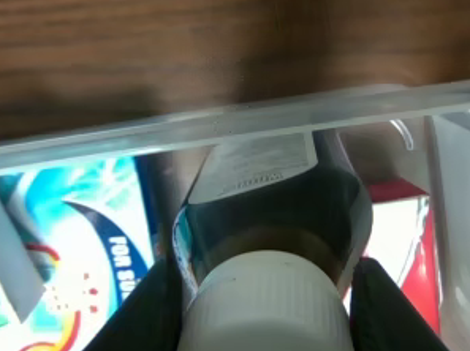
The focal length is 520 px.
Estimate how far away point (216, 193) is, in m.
0.118
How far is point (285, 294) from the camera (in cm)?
7.9
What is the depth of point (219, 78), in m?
0.220
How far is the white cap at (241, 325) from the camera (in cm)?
8.0
